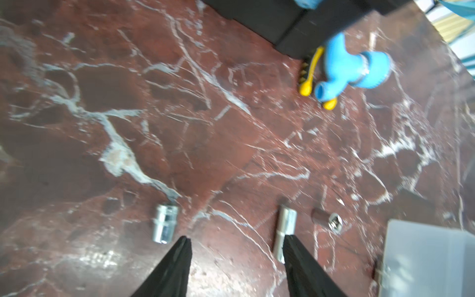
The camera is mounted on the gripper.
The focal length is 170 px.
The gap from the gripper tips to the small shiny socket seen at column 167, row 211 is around 2.5 in.
